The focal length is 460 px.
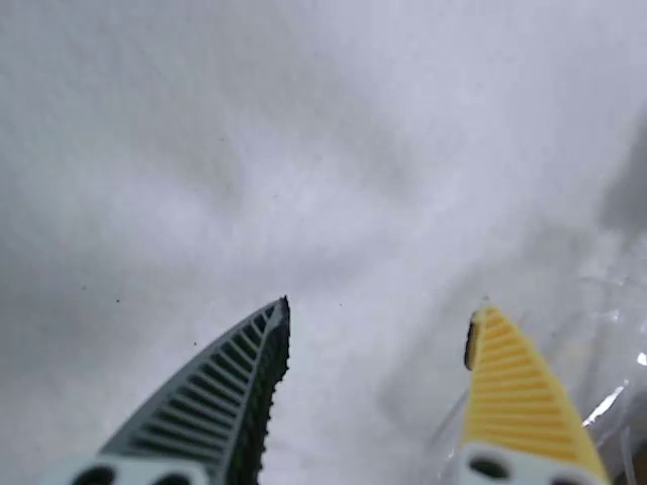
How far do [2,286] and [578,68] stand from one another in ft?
0.632

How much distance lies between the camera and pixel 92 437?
0.171 metres

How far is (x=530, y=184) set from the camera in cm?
14.7

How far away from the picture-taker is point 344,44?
0.126 meters

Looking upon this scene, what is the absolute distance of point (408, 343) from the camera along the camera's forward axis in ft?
0.534

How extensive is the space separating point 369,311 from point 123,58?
0.107m

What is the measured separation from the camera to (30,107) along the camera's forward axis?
0.420 ft

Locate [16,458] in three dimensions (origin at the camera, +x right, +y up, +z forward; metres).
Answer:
(-0.119, -0.083, 0.174)

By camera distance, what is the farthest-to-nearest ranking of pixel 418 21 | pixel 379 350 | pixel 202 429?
pixel 379 350
pixel 418 21
pixel 202 429

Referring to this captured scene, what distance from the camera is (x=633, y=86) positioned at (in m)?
0.139

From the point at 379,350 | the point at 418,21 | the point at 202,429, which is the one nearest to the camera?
the point at 202,429

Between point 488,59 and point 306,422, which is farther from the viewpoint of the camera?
point 306,422

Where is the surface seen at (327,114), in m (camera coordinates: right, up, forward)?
(0.001, 0.037, 0.132)

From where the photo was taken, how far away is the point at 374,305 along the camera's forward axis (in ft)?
0.516

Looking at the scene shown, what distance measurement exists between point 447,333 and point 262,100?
10.1 cm

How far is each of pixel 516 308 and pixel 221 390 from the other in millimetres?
116

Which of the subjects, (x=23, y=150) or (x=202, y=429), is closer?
(x=202, y=429)

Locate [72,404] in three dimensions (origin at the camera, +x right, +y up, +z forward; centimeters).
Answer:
(-9.1, -5.8, 16.6)

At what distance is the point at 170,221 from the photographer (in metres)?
0.141

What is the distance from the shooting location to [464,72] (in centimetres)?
13.2
